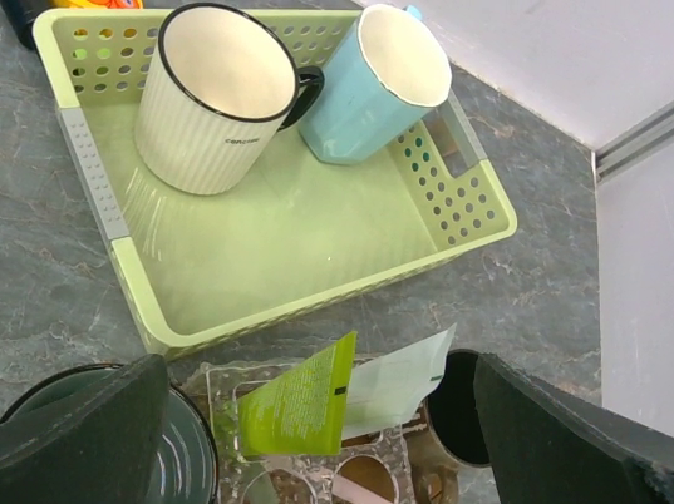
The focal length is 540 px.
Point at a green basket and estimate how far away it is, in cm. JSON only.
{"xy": [241, 257], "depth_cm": 39.5}
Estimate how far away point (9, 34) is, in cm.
37.6
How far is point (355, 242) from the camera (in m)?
0.445
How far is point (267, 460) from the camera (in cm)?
25.1
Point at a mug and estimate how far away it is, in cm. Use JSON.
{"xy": [227, 88], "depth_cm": 34.4}
